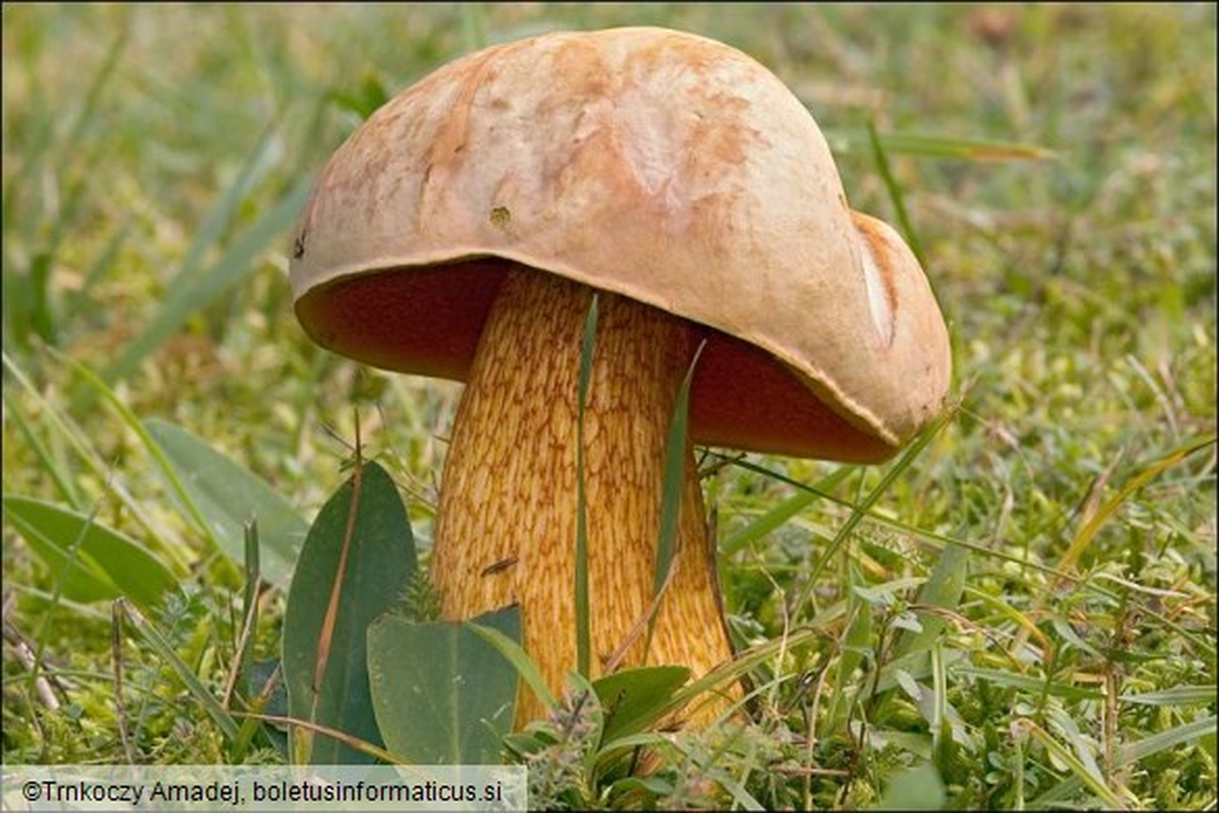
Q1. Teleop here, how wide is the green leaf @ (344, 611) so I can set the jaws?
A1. 0.7 inches

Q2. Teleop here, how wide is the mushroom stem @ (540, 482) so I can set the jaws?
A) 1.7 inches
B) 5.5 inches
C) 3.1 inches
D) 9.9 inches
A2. A)

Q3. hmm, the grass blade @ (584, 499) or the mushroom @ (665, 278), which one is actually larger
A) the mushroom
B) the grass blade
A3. A)

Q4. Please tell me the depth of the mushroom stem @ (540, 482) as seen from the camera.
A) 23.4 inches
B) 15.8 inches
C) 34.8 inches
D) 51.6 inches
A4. B)

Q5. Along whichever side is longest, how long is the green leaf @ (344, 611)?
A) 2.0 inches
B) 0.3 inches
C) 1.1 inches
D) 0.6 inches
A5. A)

